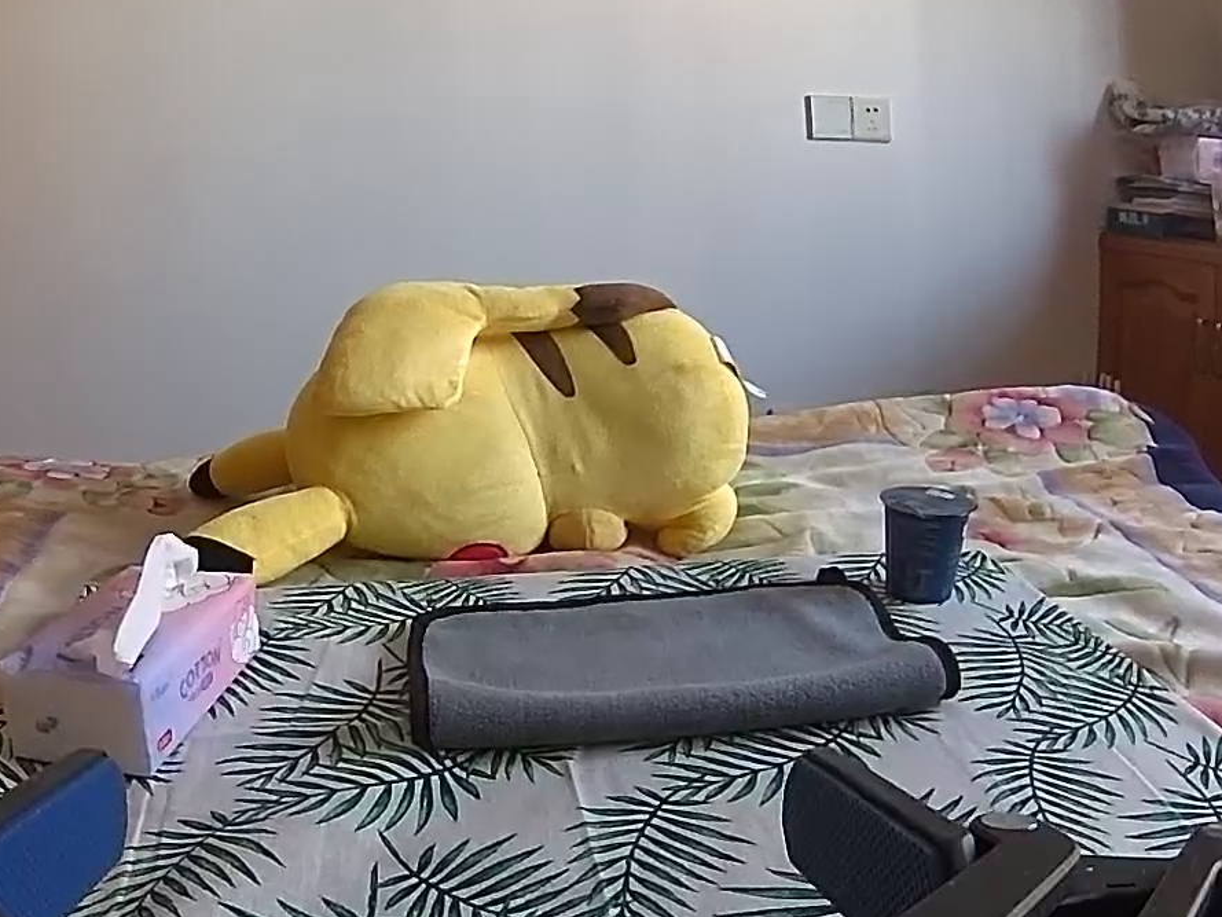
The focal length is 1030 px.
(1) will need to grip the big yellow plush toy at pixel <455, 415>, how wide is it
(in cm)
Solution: 20.7 cm
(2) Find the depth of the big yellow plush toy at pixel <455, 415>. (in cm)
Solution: 77.2 cm
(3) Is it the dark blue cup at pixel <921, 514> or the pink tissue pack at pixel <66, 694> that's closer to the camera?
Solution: the pink tissue pack
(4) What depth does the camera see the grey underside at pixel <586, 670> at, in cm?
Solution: 54.2 cm
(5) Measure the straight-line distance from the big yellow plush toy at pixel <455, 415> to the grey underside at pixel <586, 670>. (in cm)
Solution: 28.8 cm
